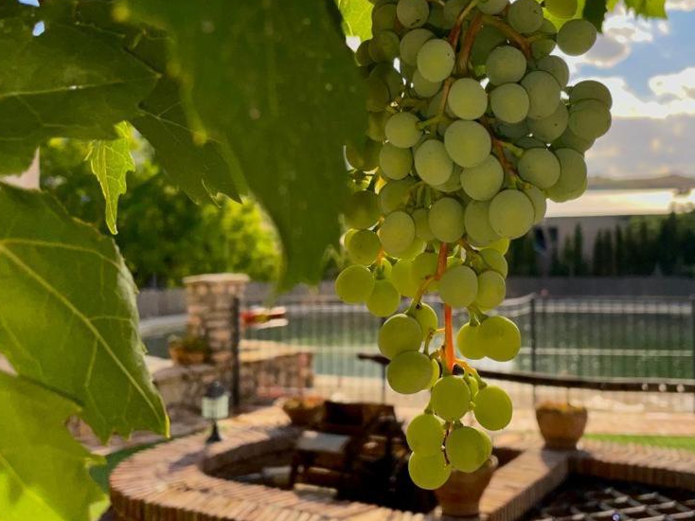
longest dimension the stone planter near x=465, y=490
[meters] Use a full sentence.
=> Measured end to end, the stone planter near x=465, y=490 is approximately 0.28m.
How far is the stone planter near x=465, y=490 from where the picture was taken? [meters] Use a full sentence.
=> The depth of the stone planter near x=465, y=490 is 4.23m.
